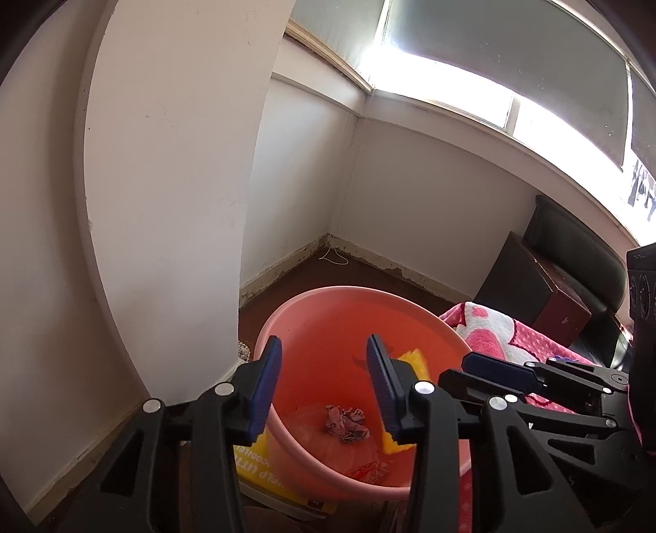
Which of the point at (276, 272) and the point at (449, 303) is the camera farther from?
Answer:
The point at (449, 303) lies farther out.
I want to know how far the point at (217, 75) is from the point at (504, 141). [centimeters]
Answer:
About 124.5 cm.
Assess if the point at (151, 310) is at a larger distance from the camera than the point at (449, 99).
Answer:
No
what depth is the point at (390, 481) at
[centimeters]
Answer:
Looks like 22.6 cm.
